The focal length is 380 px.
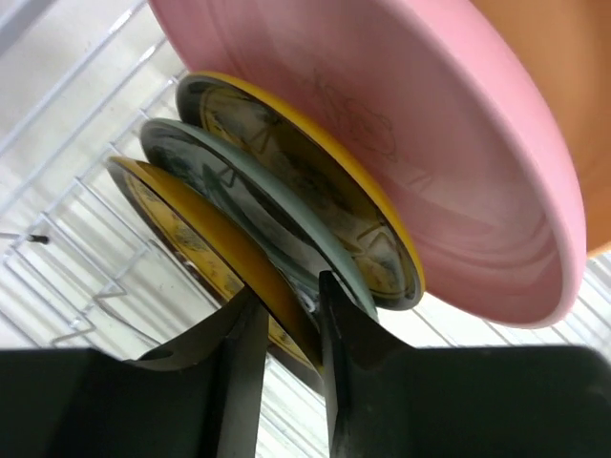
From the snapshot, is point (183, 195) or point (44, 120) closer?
point (183, 195)

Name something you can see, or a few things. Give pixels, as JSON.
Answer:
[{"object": "pink plate", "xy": [381, 144]}]

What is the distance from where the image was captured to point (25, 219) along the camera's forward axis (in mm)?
259

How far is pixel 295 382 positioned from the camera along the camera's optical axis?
0.268 meters

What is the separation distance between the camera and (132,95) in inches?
10.30

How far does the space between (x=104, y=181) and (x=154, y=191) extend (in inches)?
6.36

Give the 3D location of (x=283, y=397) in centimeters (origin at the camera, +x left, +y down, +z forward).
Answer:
(1.7, 11.7, 26.7)

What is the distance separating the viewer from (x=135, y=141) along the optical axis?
26.1 centimetres

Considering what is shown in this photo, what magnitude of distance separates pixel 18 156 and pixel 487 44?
30.1cm

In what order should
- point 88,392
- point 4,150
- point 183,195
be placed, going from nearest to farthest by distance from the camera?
point 88,392, point 183,195, point 4,150

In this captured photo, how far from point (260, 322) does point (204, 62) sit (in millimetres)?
126

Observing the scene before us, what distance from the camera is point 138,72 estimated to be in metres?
0.262

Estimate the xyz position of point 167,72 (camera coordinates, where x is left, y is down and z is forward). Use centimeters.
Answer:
(9.8, -11.2, 26.2)

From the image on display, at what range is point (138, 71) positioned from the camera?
0.262m

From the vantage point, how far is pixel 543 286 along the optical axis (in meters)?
0.119

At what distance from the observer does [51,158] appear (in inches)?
10.25

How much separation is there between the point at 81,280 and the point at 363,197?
22.2 centimetres

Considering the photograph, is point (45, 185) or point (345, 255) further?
point (45, 185)
